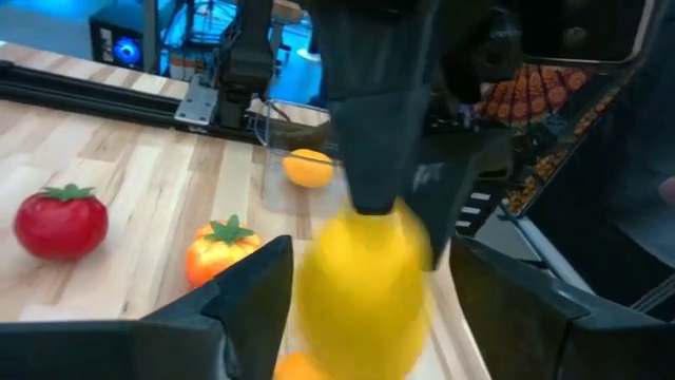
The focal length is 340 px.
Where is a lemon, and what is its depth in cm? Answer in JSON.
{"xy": [363, 285], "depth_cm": 10.7}
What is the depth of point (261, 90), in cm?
55.0
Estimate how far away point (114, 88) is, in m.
0.566
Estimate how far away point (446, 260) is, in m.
0.502
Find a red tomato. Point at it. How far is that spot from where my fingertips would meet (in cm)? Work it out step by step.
Where the fingertips would meet: pixel (372, 253), depth: about 11.0 cm
Red tomato: pixel (61, 222), depth: about 29.9 cm
Ahead = object depth - fingertip depth = 29.9 - 11.0 = 18.9 cm
Right of the fingertips: about -25.7 cm
Down from the fingertips: about 0.6 cm
Total distance = sqrt(ahead^2 + right^2 + down^2) = sqrt(18.9^2 + (-25.7)^2 + 0.6^2) = 31.9 cm
